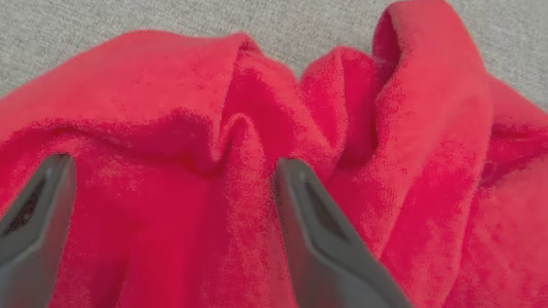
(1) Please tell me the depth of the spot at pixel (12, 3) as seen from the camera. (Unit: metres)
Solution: 0.150 metres
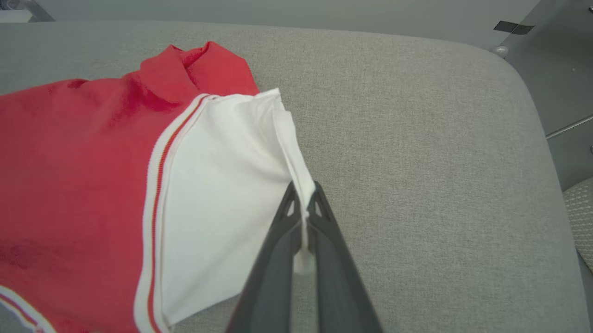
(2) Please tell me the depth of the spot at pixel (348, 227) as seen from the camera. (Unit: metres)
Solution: 0.205 metres
